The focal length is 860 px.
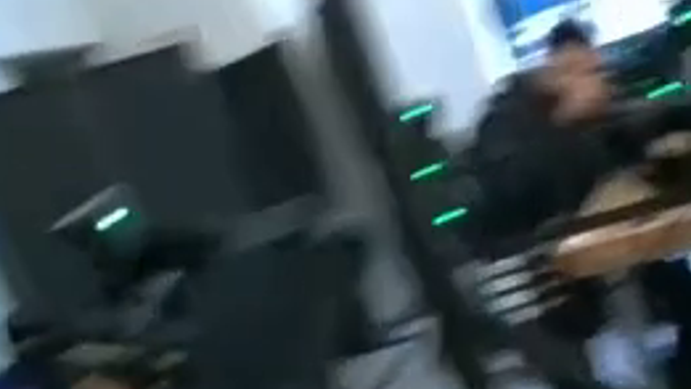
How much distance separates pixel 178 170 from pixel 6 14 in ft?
4.169

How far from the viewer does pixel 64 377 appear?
68.9cm

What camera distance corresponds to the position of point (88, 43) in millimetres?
4484

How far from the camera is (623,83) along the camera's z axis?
2.085 metres

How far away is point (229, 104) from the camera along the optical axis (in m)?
3.835

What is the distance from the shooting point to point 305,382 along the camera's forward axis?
98.1 cm

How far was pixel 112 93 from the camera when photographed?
11.266 feet

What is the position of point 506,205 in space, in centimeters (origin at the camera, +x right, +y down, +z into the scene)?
(40.0, 2.7, 211.3)

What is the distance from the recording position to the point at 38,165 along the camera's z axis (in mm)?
3131

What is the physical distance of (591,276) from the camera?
6.240ft

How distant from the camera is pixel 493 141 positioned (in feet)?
7.518

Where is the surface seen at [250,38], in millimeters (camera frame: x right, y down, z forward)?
(-429, -712, 4187)

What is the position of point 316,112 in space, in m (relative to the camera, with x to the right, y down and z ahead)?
(-0.110, -0.330, 3.660)

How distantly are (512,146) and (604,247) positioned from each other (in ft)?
1.611

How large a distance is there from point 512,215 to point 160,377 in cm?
153.9

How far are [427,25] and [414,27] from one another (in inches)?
2.54
